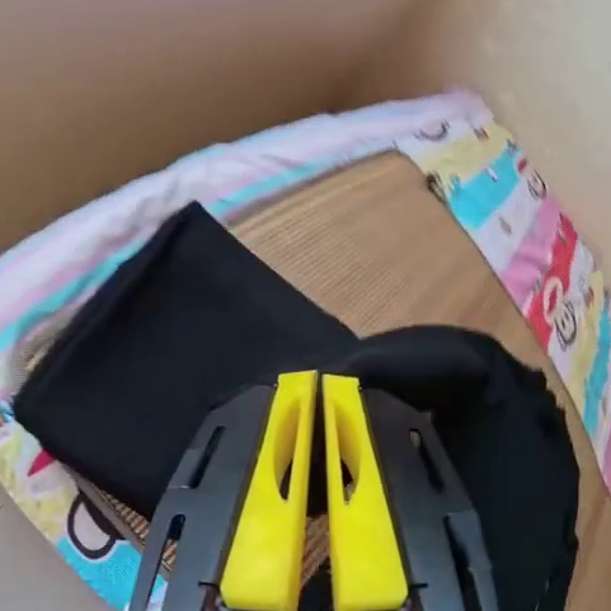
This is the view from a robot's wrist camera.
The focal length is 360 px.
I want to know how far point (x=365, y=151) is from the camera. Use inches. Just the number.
26.7
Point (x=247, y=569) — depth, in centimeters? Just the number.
5.7
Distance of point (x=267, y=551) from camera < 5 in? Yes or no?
Yes
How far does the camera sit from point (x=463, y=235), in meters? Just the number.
0.723
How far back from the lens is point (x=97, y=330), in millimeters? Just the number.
292
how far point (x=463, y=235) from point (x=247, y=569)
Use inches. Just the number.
30.6
